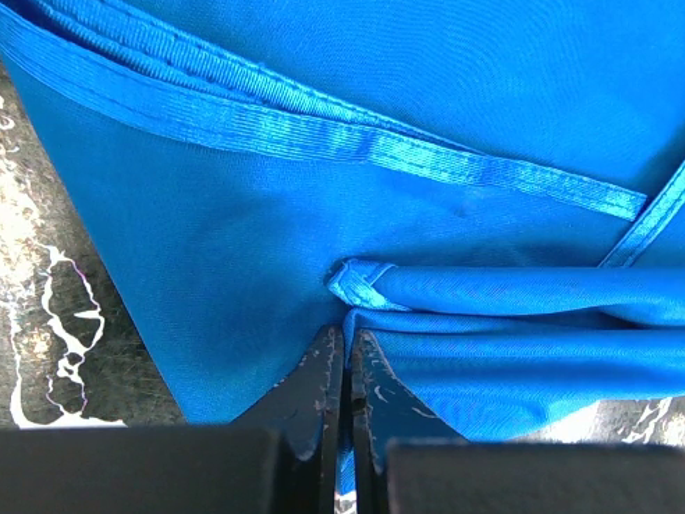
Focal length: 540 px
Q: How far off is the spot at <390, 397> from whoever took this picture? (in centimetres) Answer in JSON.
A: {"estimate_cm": 10}
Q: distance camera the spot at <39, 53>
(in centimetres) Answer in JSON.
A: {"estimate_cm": 11}
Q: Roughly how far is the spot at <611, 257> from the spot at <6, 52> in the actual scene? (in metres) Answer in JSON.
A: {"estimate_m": 0.17}
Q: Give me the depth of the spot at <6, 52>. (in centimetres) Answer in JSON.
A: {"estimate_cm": 10}
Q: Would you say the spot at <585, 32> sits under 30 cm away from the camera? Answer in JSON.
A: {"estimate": true}
